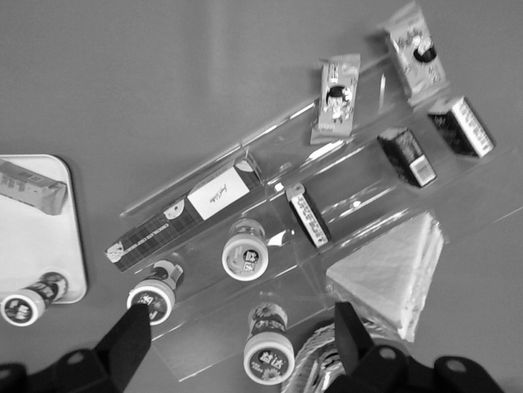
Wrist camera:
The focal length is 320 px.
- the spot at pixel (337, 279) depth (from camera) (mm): 365
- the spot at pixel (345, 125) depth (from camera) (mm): 443
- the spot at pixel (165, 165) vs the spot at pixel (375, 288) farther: spot at pixel (165, 165)
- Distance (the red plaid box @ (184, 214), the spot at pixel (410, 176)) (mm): 295
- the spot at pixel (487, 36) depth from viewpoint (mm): 477
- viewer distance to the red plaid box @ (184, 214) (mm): 422
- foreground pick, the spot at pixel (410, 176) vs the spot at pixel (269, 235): spot at pixel (410, 176)
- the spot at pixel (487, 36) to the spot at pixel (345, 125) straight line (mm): 270
